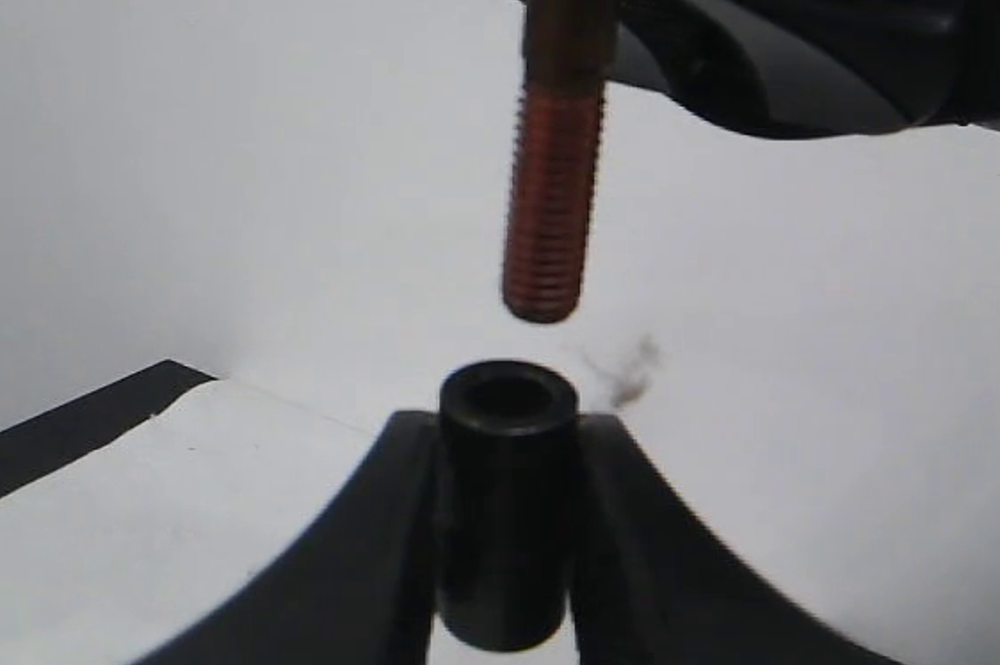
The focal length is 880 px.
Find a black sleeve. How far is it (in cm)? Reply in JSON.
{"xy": [506, 525], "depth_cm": 10.5}
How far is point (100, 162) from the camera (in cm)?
87.2
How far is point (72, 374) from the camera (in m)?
0.95
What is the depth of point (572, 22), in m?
0.09
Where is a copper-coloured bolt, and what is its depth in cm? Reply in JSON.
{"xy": [554, 144], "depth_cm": 9.2}
